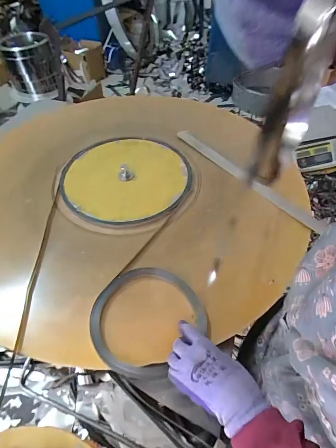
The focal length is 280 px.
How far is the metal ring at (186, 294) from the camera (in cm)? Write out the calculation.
Opposite edges: (88, 322), (209, 322)
Actual span ≈ 20.0 cm
Span in pixels = 209 - 88 = 121 px
Distance from the camera = focal length × actual span / span in pixels = 280 × 20.0 / 121 = 46.3 cm
